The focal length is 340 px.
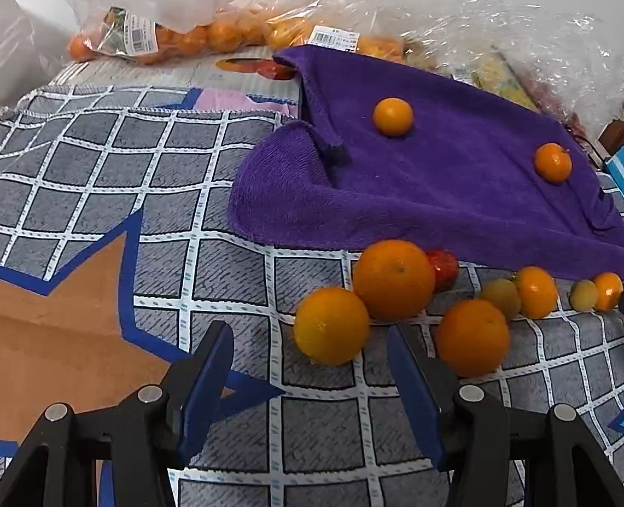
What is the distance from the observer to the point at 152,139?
21.6cm

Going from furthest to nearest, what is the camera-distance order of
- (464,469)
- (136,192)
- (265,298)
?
(136,192) → (265,298) → (464,469)

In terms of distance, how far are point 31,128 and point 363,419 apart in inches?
12.90

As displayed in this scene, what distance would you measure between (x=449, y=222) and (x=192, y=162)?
6.45 inches

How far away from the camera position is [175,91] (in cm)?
24.6

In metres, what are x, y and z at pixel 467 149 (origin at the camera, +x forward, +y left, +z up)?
(0.278, -0.144, 0.096)

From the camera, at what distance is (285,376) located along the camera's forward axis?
14.0 cm

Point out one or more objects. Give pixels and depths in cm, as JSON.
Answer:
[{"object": "red fruit", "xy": [445, 268], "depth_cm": 17.6}, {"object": "purple towel", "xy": [431, 186], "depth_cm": 23.3}]

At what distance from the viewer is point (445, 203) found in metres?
0.22

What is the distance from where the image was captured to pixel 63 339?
0.417 feet

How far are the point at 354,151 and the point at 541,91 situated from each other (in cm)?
30.6

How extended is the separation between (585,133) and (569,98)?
96 millimetres

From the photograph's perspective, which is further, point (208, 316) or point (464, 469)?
point (208, 316)

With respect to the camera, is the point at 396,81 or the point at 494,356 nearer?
the point at 494,356

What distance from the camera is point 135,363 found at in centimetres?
13.1

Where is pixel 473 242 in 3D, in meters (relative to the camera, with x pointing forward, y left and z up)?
(0.185, -0.096, 0.006)

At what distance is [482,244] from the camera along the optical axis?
18.7 cm

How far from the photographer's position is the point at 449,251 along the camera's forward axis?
0.605ft
